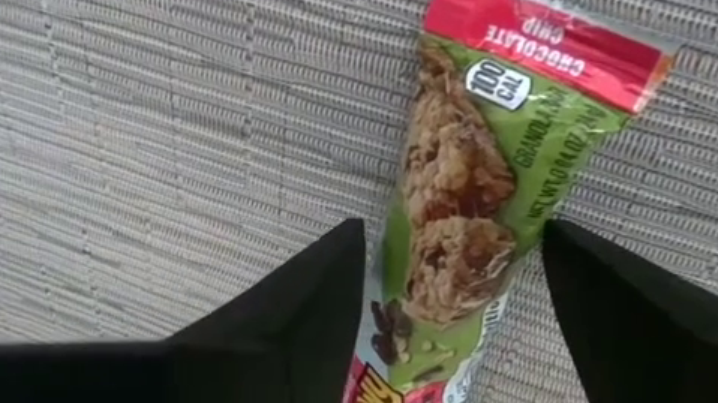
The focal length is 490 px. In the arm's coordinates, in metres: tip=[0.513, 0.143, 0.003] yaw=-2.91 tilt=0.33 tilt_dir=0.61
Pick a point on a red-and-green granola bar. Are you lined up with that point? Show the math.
Red-and-green granola bar: pixel (501, 167)
Spot straight below the gripper: (457, 235)
Gap right in the picture: about 0.009 m
Gap up in the picture: about 0.026 m
Picture right, in the arm's axes = (cos(yaw), sin(yaw)) = (cos(-2.91), sin(-2.91)) = (-0.973, -0.230)
Picture up, in the arm's axes = (-sin(yaw), cos(yaw)) = (0.230, -0.973)
Move = gap right * picture right + gap up * picture up = 0.009 * (-0.973, -0.230) + 0.026 * (0.230, -0.973) = (-0.003, -0.027) m
New position = tip + move = (0.513, 0.143) + (-0.003, -0.027) = (0.510, 0.116) m
Distance to move = sqrt((-0.003)^2 + (-0.027)^2) = 0.027 m
Lined up (within 0.02 m)? 0.027 >= 0.02, so no
